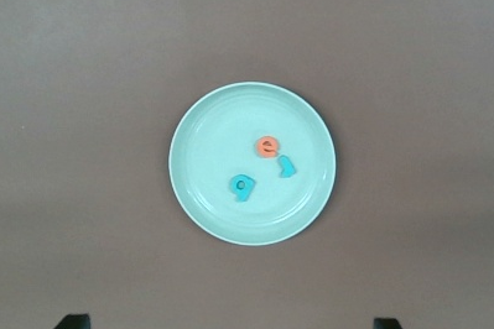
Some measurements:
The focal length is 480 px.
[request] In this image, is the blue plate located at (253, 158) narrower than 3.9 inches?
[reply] No
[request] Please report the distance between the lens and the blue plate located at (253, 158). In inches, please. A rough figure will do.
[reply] 23
